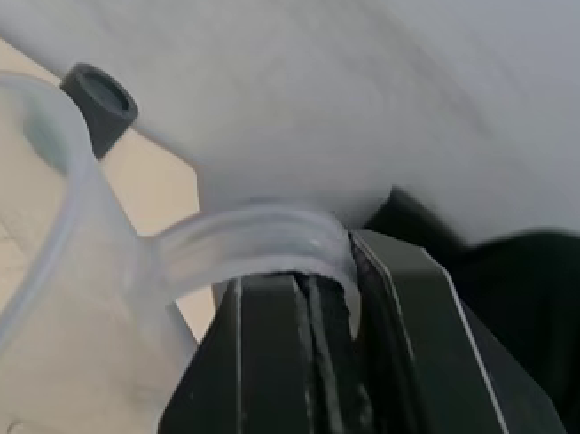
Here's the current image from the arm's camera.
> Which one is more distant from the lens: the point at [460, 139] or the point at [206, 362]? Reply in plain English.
Out of the point at [460, 139] and the point at [206, 362], the one further from the camera is the point at [460, 139].
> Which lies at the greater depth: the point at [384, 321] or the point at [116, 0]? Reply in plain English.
Between the point at [384, 321] and the point at [116, 0], the more distant from the lens is the point at [116, 0].
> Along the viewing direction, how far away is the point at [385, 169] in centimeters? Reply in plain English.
Looking through the camera, the point at [385, 169] is about 77.0 cm away.
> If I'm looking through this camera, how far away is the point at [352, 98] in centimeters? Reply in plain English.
The point at [352, 98] appears at a camera distance of 71.4 cm.
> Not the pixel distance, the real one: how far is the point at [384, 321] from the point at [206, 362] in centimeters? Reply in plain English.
Measured point to point, the point at [384, 321] and the point at [206, 362] are 1.8 cm apart.
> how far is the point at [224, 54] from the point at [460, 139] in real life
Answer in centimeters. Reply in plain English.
The estimated distance from the point at [224, 54] to the point at [460, 139] is 27.2 cm.
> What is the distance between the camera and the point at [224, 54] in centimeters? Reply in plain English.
The estimated depth of the point at [224, 54] from the camera is 66.0 cm.
